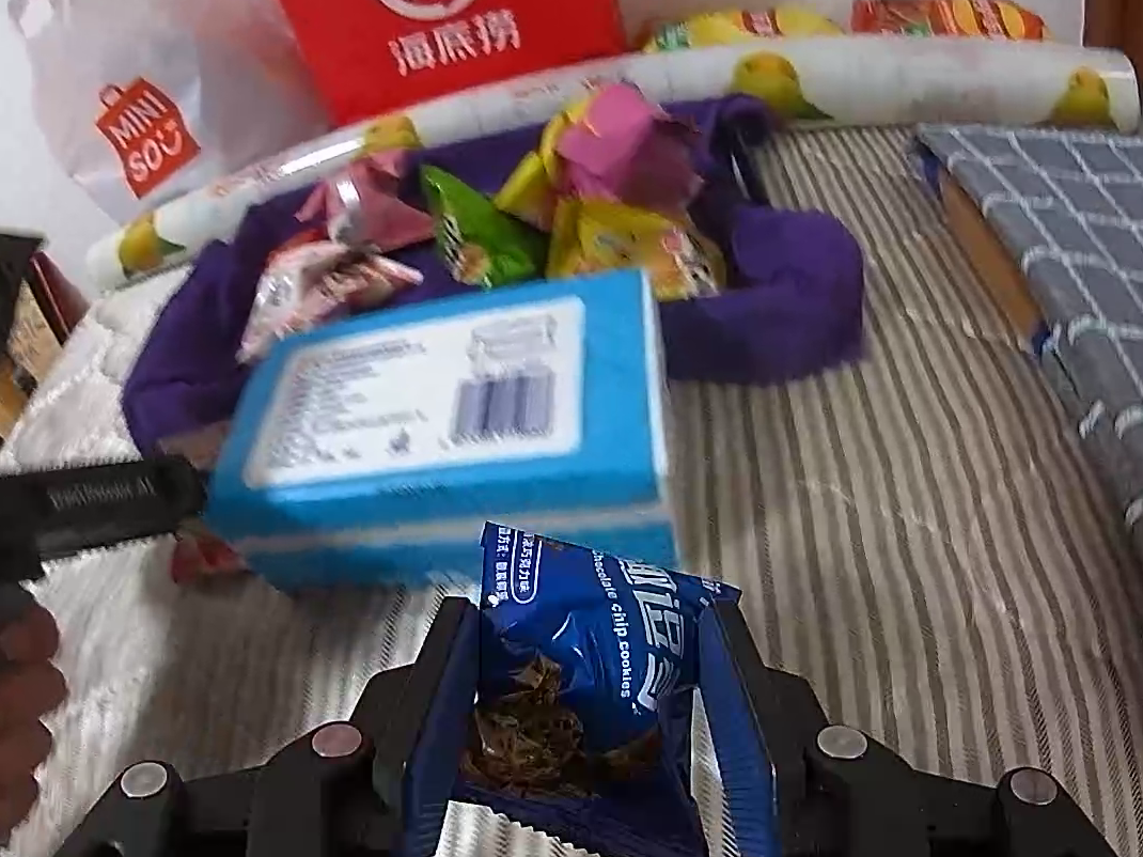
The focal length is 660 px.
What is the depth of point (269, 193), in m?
0.409
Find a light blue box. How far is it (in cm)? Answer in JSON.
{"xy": [390, 432], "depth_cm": 19.4}
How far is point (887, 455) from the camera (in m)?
0.221
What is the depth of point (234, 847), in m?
0.061
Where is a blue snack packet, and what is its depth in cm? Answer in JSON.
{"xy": [585, 683], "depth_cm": 10.9}
